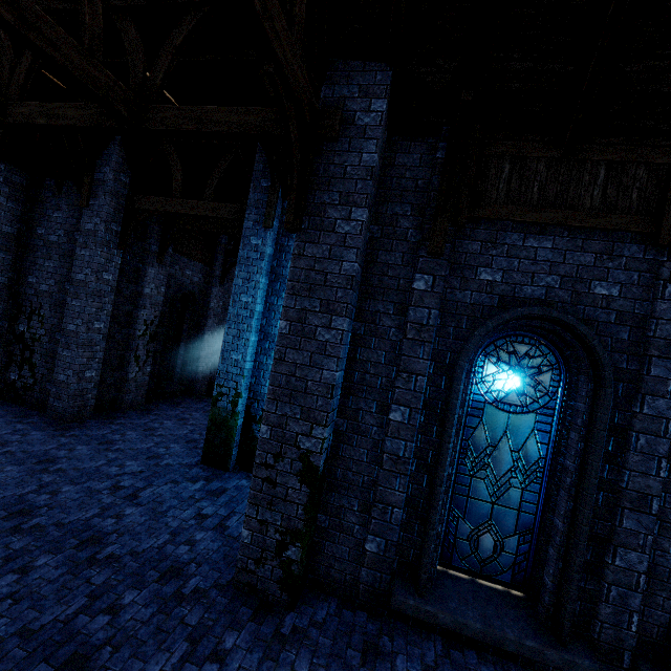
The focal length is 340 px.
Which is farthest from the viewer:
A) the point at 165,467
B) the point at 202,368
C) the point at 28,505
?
the point at 202,368

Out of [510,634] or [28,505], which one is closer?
[510,634]

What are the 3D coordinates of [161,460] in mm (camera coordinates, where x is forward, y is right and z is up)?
(8453, -4372, -3157)

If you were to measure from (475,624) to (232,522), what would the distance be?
14.4 feet

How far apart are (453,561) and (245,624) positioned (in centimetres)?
305

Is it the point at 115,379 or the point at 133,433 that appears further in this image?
the point at 115,379

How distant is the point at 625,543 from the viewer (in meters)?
4.21

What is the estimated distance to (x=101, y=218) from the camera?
9664 mm

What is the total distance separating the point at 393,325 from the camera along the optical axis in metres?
5.02

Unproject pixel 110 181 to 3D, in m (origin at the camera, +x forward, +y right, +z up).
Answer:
(9.66, -6.48, 4.42)

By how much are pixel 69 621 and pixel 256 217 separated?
7958 mm

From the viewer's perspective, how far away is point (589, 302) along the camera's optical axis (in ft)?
14.6

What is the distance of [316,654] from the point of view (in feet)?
13.5

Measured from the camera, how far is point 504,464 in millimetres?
4969

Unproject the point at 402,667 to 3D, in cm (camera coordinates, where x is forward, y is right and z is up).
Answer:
(416, 82, -411)

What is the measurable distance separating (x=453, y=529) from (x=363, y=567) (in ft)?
4.81

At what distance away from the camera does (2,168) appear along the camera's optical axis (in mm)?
9859

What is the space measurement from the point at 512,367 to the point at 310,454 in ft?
10.6

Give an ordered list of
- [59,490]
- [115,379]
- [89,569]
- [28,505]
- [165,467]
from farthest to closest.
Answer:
[115,379] → [165,467] → [59,490] → [28,505] → [89,569]

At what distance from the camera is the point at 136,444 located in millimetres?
9164

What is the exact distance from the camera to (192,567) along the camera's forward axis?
16.9ft

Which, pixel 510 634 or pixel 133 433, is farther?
pixel 133 433

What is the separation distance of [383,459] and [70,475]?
6.72 m
